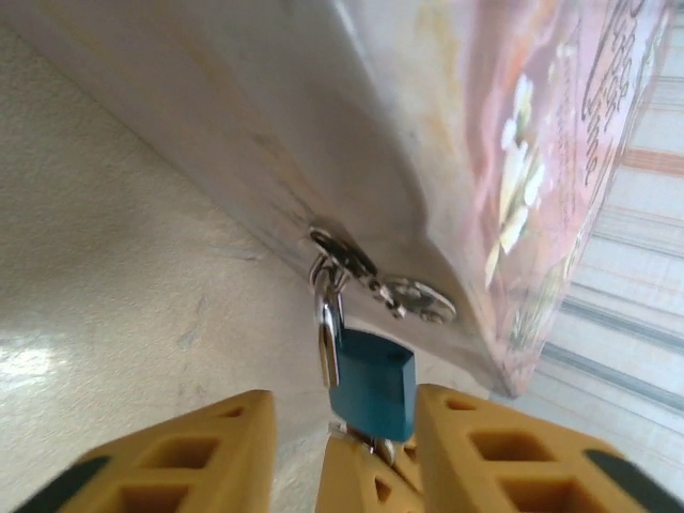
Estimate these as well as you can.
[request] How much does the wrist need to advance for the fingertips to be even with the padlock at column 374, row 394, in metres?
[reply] approximately 0.007 m
